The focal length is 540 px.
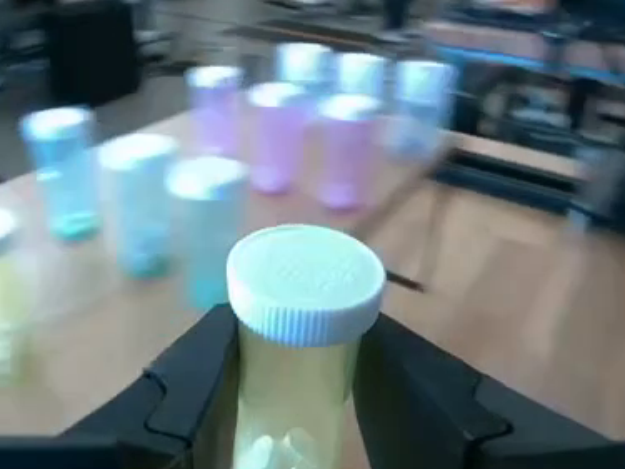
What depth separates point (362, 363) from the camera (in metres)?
0.095

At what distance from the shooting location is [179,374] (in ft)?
0.236

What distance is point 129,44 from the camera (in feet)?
10.660

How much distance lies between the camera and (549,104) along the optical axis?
95.11 inches

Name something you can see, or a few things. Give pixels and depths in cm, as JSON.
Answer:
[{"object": "yellow bottle", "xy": [295, 371], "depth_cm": 9.3}]

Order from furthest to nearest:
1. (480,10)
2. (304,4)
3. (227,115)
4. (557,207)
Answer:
(304,4) → (480,10) → (557,207) → (227,115)

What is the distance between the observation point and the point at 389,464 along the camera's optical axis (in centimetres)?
8.4

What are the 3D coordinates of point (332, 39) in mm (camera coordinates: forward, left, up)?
(4267, -145, 1526)

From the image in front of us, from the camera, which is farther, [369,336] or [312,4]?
[312,4]

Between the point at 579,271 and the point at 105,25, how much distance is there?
3.168 meters

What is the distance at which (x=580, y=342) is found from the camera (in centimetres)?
45.6

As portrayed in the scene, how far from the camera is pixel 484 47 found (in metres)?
1.561

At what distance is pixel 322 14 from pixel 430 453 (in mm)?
5298

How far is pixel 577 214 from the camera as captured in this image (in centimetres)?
61.9

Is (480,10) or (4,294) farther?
(480,10)

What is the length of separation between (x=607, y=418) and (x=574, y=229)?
0.271 m

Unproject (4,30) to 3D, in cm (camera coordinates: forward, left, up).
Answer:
(299.1, 181.6, 120.2)

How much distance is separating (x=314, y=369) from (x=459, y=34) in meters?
1.643
